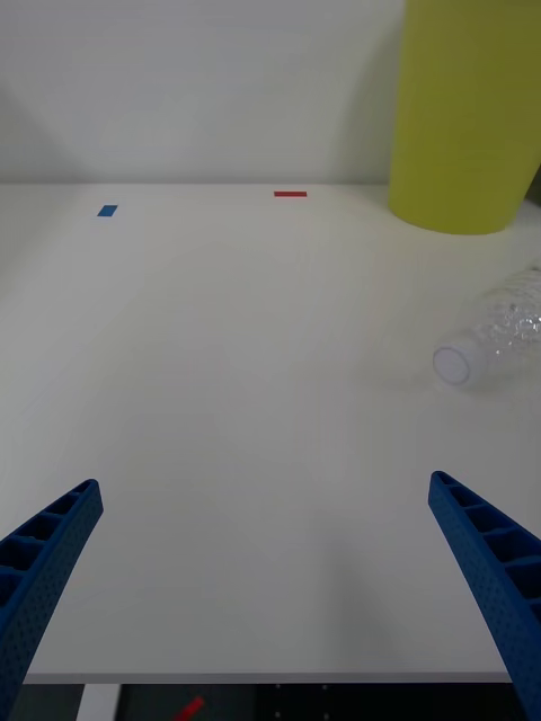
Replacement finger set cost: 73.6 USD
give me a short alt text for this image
A gripper's two blue fingers over a white table with a clear bottle lying on its side and a yellow container at the back.
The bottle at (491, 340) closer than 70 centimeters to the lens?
yes
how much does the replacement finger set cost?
The replacement finger set costs 73.6 USD.
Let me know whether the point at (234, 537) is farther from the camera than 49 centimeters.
no
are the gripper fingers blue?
Yes, both are blue.
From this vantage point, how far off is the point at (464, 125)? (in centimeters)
The range from the camera to the point at (464, 125) is 44.3 centimeters.
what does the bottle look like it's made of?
It looks like clear plastic.
